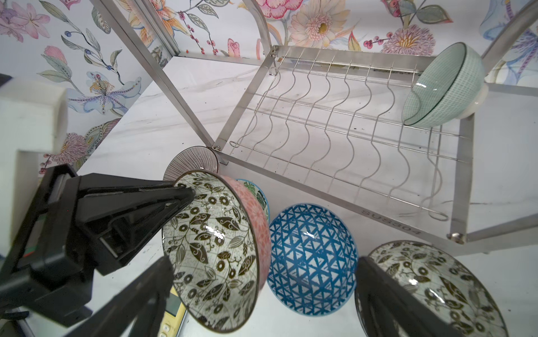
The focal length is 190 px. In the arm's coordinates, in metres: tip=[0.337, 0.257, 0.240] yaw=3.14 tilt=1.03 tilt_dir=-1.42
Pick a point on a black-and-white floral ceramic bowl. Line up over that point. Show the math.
Black-and-white floral ceramic bowl: pixel (430, 274)
Where the gripper would land: (295, 274)
Offset right in the picture ≈ 0.155 m
Offset up in the picture ≈ -0.002 m
Picture right, in the arm's axes = (cos(yaw), sin(yaw)) = (cos(3.14), sin(3.14)) = (-1.000, 0.002)
Picture up, in the arm's axes = (-sin(yaw), cos(yaw)) = (-0.002, -1.000)
Move = offset right × picture right + offset up × picture up = 0.155 × (-1.000, 0.002) + (-0.002) × (-0.002, -1.000) = (-0.155, 0.002) m
Target = tip + move = (0.337, 0.257) + (-0.155, 0.002) = (0.182, 0.259) m
Length of the move = √((-0.155)² + 0.002²) = 0.155 m
Lined up already (within 0.02 m)? 0.155 ≥ 0.02, so no
